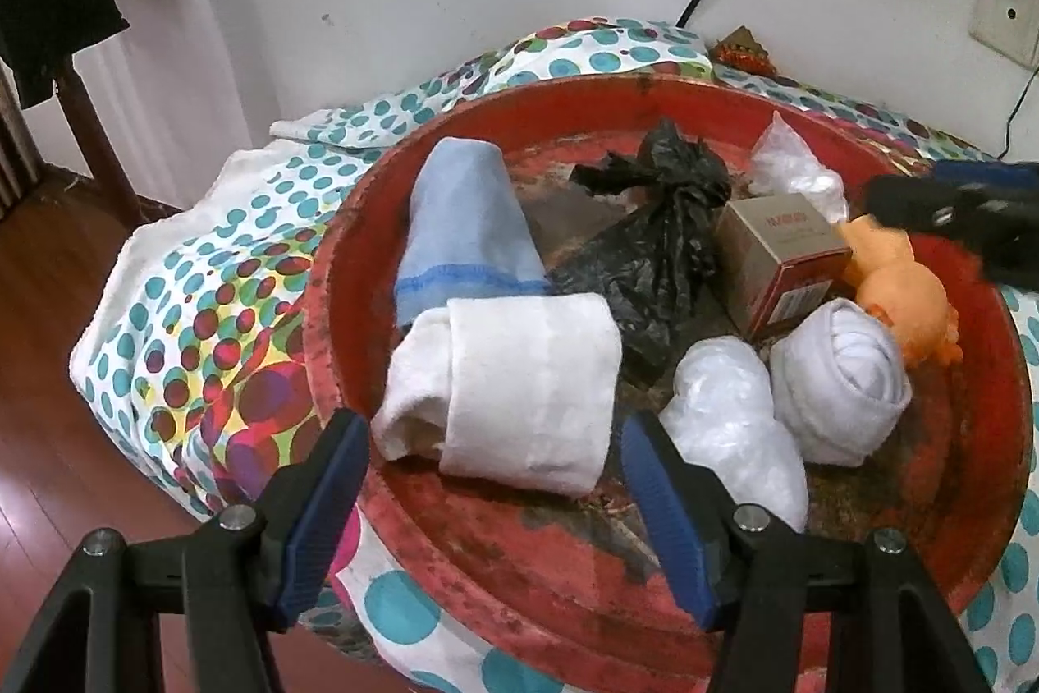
> For moving the round red tray at 559,583 to the black plastic bag at 655,260, state the direction in the image: up or down. Return JSON.
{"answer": "up"}
> Looking at the white cloth at 504,390, would the black plastic bag at 655,260 have to come closer to the camera or go farther from it to end up there? Return JSON.
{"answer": "closer"}
> Is the white cloth at 504,390 too wide to grasp if the fingers open to 5 inches? Return JSON.
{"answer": false}
